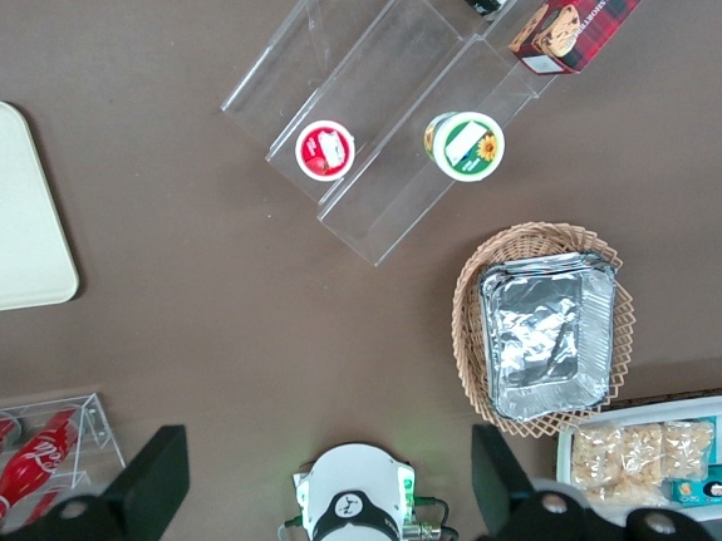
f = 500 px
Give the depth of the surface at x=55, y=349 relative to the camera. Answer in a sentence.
It's about 26.2 inches away.
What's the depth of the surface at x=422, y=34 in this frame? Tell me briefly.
Somewhere near 21.8 inches.
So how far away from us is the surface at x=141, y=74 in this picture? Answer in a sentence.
That's 21.8 inches.
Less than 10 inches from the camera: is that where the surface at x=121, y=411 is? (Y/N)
N
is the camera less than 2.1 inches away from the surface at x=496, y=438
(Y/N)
N
